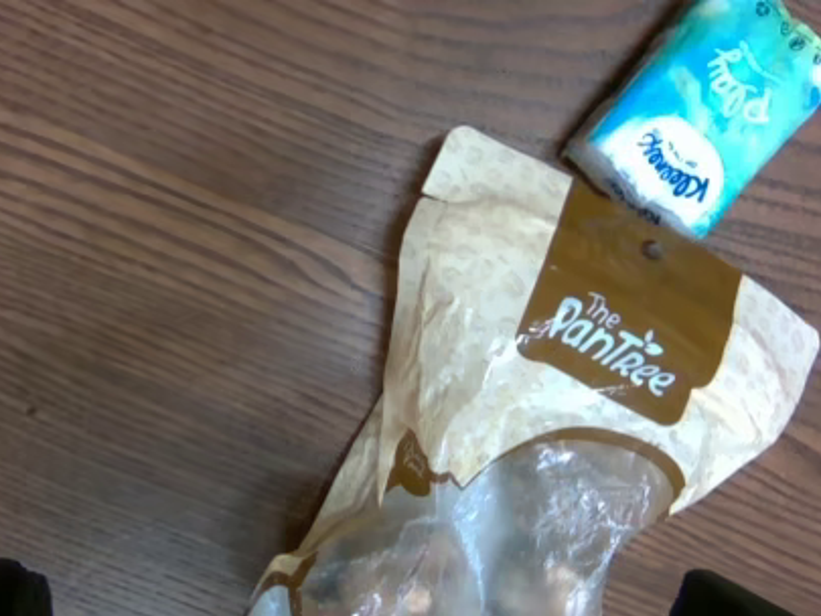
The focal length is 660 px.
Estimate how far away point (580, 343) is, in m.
0.204
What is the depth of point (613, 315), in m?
0.203
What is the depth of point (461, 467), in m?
0.210
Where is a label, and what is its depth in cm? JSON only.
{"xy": [627, 321], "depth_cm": 20.4}
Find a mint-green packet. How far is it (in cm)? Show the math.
Position in the image: (740, 71)
Edge pixels: (647, 57), (766, 160)
Size in the image = √((766 - 647)² + (160 - 57)²) = 157 px
Physical size ≈ 5.1 cm
Distance = focal length · physical size / size in the image = 660 · 5.1 / 157 = 21.4 cm
